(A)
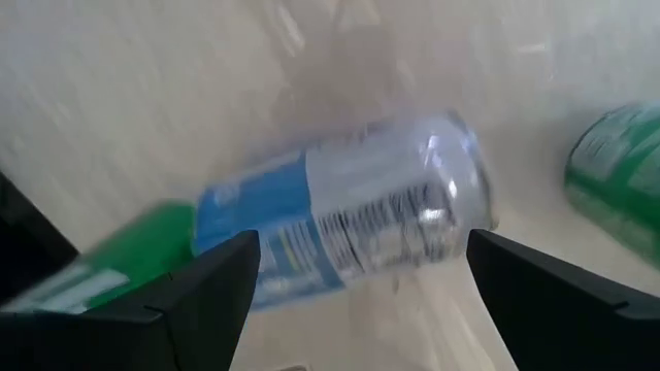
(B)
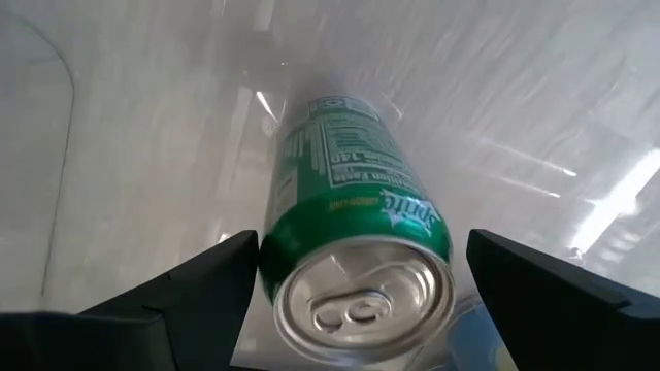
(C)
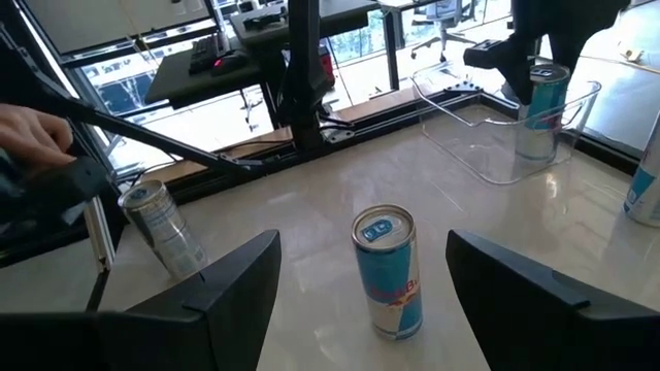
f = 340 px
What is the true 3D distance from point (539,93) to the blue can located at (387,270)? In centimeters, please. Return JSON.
{"result_cm": 33.6}
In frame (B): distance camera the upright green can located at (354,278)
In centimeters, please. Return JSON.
{"result_cm": 9.4}
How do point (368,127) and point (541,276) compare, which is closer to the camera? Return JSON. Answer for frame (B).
{"result": "point (541,276)"}
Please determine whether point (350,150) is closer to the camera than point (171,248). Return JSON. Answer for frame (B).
{"result": true}
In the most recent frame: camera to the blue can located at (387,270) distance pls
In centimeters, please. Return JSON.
{"result_cm": 26.5}
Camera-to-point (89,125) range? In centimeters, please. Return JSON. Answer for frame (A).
{"result_cm": 18.4}
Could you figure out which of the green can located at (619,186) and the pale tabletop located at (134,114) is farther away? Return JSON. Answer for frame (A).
{"result": "pale tabletop"}
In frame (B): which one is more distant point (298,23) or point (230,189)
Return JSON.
{"result": "point (230,189)"}
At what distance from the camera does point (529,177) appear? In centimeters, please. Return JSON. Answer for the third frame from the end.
{"result_cm": 17.7}
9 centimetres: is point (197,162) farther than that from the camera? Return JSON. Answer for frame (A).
{"result": true}
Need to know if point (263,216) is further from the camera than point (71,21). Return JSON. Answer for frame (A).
{"result": false}
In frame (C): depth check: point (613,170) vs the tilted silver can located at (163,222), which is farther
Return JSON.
{"result": "point (613,170)"}
